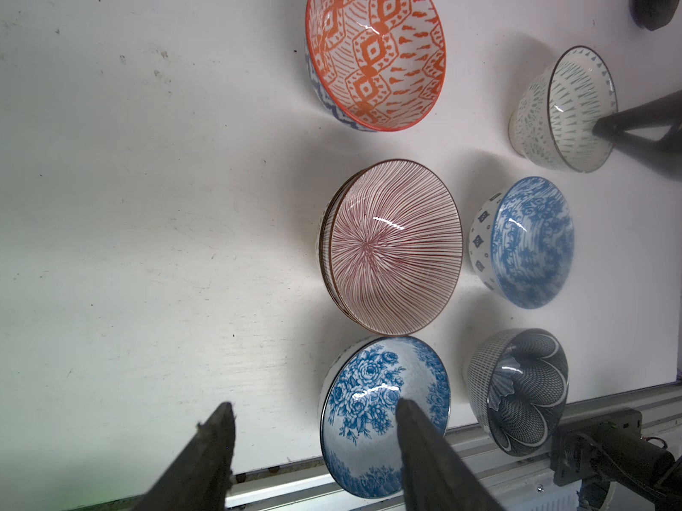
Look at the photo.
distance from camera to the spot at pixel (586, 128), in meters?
0.343 m
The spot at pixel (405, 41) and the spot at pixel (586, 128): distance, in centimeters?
24.4 cm
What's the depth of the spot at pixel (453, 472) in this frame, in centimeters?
6.8 cm
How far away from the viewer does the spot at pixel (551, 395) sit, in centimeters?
32.2 cm
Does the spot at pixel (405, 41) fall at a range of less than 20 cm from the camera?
no
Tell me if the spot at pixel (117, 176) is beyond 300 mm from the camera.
no
